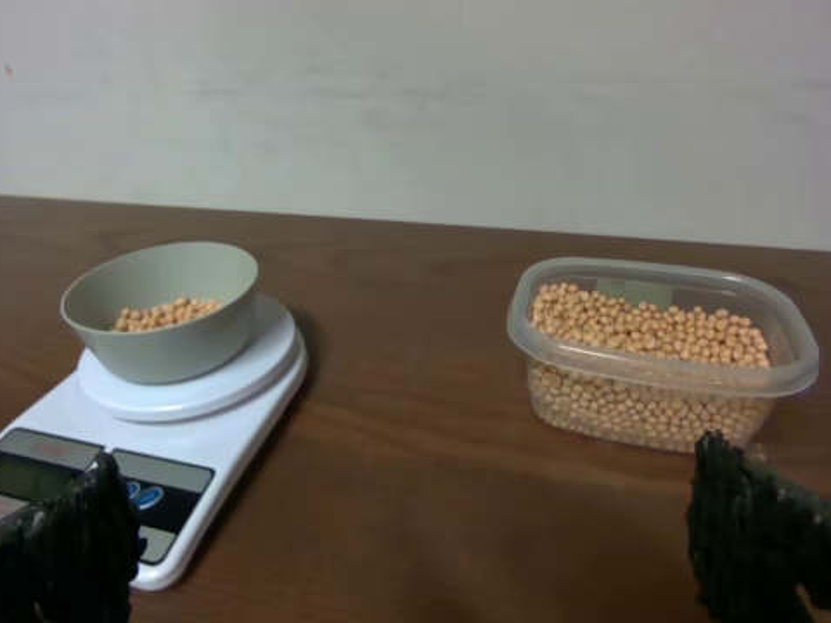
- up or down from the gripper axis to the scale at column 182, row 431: down
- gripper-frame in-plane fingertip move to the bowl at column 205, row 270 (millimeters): 142 left, then 73 down
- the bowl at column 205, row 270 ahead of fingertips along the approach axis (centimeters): 30.9
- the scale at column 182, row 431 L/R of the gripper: left
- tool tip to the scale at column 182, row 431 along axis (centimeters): 19.5
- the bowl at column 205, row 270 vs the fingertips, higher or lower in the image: higher
